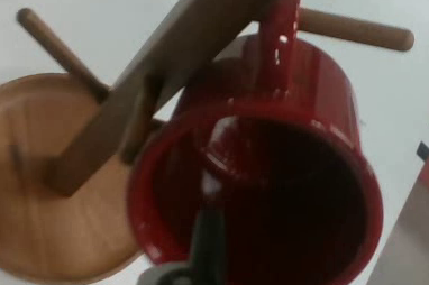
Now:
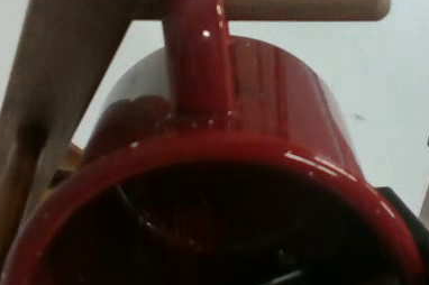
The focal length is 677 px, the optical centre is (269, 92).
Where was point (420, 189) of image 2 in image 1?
[405, 189]
